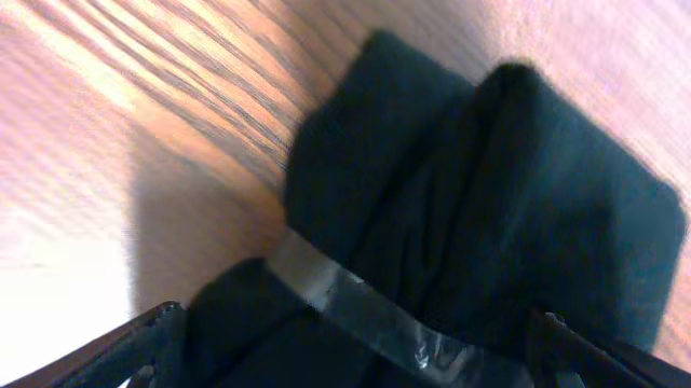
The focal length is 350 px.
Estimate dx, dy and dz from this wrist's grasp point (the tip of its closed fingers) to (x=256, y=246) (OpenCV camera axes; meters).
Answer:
(-0.031, -0.016, 0.025)

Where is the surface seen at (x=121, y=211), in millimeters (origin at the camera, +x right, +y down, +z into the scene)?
(-72, 5, 111)

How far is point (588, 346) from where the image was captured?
0.070 metres

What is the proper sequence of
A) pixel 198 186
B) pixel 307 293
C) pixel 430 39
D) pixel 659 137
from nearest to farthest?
pixel 307 293 → pixel 198 186 → pixel 430 39 → pixel 659 137

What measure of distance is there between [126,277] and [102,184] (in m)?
0.030

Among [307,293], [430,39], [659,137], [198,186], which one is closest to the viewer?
[307,293]

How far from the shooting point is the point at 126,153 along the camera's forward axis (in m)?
0.112

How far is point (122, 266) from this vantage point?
4.32 inches

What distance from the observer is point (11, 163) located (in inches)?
4.11

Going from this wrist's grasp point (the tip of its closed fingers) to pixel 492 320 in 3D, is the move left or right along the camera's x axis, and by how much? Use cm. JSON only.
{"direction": "right", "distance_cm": 3.9}

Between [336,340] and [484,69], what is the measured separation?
12.3 centimetres

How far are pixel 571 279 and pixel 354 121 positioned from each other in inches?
3.02

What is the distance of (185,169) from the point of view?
0.117 metres

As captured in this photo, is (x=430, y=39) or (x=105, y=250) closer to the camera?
(x=105, y=250)

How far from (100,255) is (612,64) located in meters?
0.226

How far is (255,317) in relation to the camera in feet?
0.306

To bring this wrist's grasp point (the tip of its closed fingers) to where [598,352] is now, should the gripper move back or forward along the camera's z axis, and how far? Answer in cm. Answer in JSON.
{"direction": "back", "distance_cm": 2.8}

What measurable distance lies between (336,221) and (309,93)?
0.183ft

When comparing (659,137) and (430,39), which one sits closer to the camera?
(430,39)

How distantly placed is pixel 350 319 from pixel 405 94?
0.065 meters

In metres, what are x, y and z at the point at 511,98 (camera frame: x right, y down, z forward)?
(0.045, -0.027, 0.096)

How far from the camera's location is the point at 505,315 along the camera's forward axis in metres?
0.094

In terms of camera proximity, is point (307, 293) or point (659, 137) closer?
point (307, 293)

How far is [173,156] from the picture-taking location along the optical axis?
0.116 m

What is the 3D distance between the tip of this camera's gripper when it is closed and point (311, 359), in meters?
0.013

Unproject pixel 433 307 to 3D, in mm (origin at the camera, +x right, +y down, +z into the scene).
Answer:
(22, 29, 91)

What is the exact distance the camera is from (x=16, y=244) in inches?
4.07
